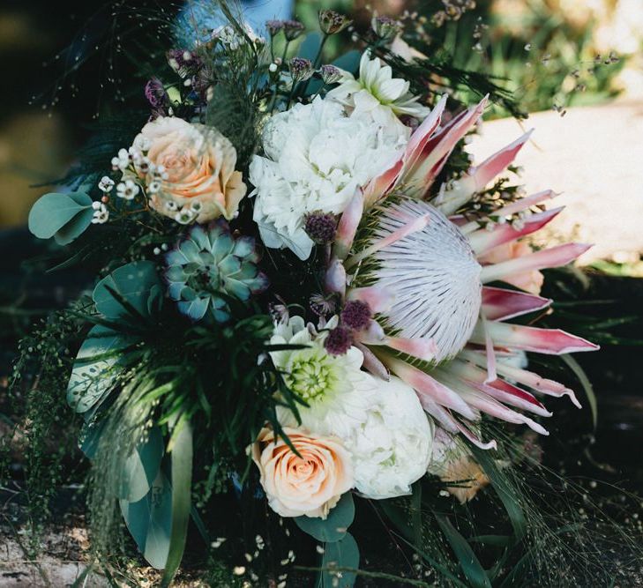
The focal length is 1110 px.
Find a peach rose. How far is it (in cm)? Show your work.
Pixel: (190, 171)
Edge pixels: (152, 122), (229, 219)
Span in pixels = √((229 - 152)² + (219 - 122)²) = 124 px
Actual span ≈ 8.2 cm
Depth = focal length · actual span / span in pixels = 1110 · 8.2 / 124 = 73.4 cm
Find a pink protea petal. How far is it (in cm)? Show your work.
Pixel: (533, 338)
Edge pixels: (473, 332), (599, 347)
Span in pixels = √((599 - 473)² + (347 - 332)²) = 127 px
Actual span ≈ 9.1 cm
Depth = focal length · actual span / span in pixels = 1110 · 9.1 / 127 = 79.5 cm
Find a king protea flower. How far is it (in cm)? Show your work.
Pixel: (448, 283)
Edge pixels: (411, 137), (493, 444)
Span in pixels = √((493 - 411)² + (444 - 137)²) = 318 px
Actual span ≈ 21.8 cm
Depth = focal length · actual span / span in pixels = 1110 · 21.8 / 318 = 76.1 cm
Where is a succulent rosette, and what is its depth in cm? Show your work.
Pixel: (213, 271)
Edge pixels: (169, 296), (254, 246)
Span in pixels = √((254 - 169)² + (296 - 246)²) = 99 px
Actual span ≈ 6.5 cm
Depth = focal length · actual span / span in pixels = 1110 · 6.5 / 99 = 72.9 cm
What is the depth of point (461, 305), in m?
0.76
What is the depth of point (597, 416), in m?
1.00
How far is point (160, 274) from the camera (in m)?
0.76
